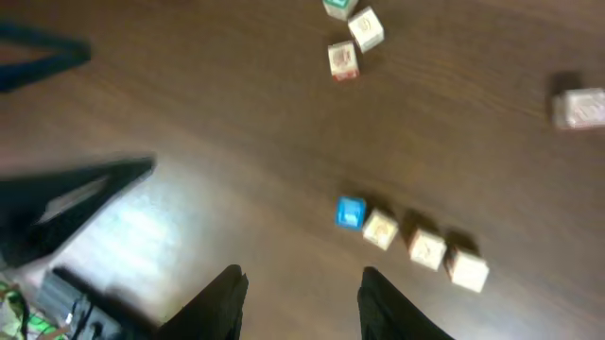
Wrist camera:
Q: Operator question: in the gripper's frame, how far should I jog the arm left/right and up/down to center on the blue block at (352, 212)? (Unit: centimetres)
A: Go 5.7 centimetres right and 11.7 centimetres down.
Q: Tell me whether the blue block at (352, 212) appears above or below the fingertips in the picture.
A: The blue block at (352, 212) appears above the fingertips in the picture.
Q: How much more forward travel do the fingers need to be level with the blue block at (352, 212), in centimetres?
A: The blue block at (352, 212) is 22.2 centimetres ahead.
